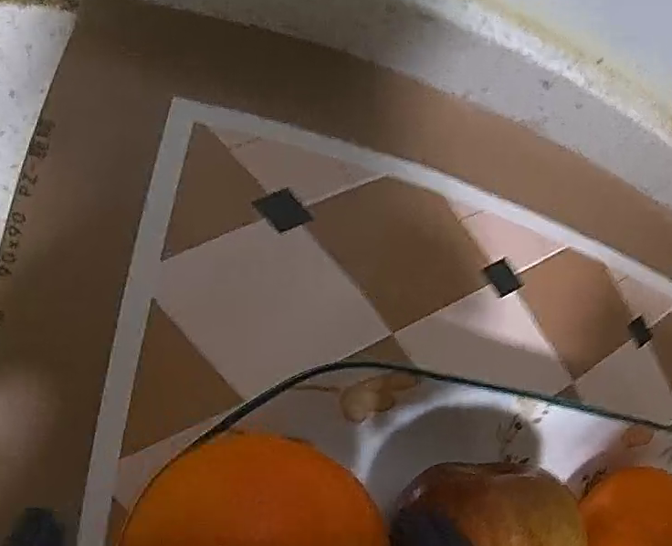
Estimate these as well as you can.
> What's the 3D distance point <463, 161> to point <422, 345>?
2.7 in.
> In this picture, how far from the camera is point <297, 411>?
5.7 in.
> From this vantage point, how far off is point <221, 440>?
4.6 in.
